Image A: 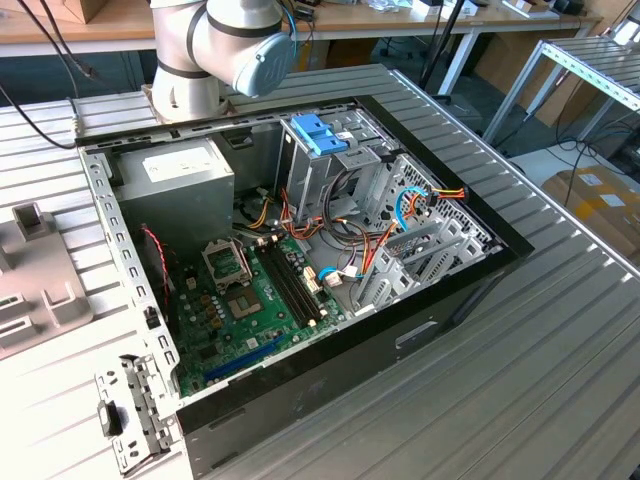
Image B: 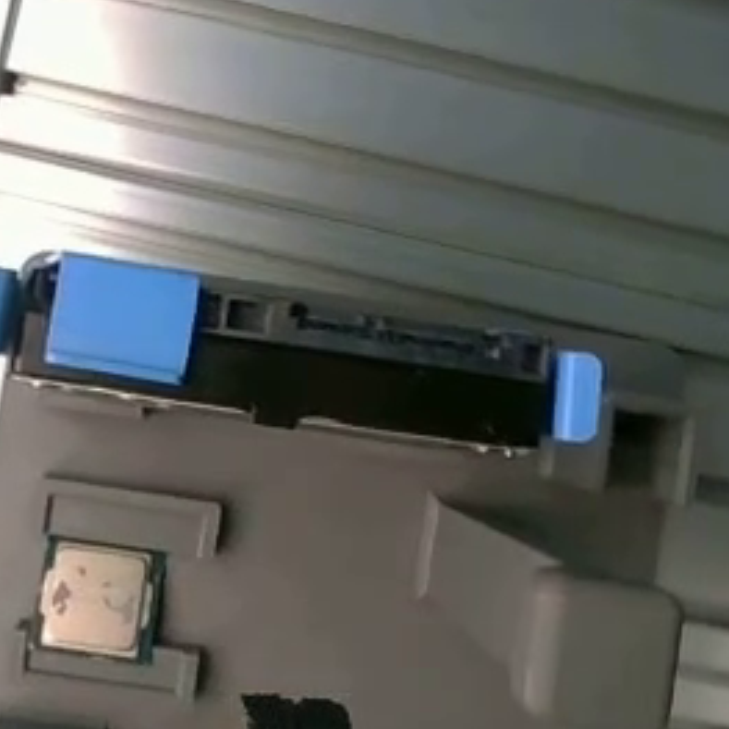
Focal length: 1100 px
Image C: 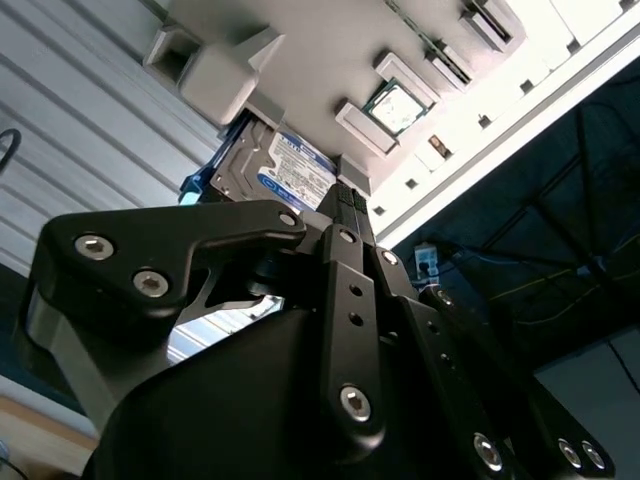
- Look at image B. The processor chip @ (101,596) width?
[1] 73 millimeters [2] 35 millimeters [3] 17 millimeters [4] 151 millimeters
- [2] 35 millimeters
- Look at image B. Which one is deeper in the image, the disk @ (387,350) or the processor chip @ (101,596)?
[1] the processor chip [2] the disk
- [1] the processor chip
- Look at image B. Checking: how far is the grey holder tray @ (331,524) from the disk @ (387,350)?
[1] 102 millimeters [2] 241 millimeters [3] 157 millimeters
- [3] 157 millimeters
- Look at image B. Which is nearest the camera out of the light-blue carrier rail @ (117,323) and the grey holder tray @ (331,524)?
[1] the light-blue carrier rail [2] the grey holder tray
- [1] the light-blue carrier rail
